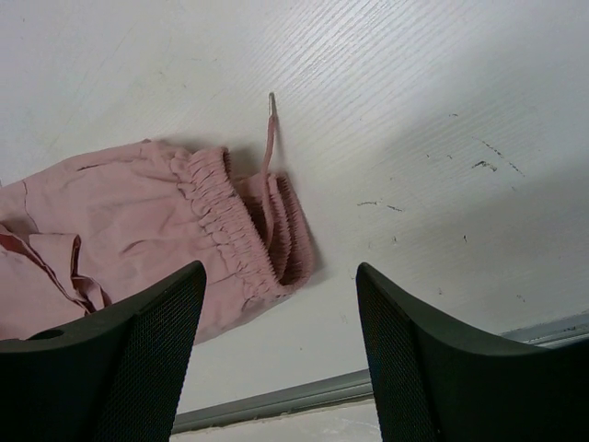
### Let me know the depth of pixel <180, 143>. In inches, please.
13.5 inches.

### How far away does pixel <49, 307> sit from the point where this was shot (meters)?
0.496 meters.

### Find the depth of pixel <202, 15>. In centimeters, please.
28.8 centimeters.

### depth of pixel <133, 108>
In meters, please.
0.351 meters.

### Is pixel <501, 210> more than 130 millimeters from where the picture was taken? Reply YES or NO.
YES.

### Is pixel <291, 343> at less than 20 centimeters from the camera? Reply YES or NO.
NO.

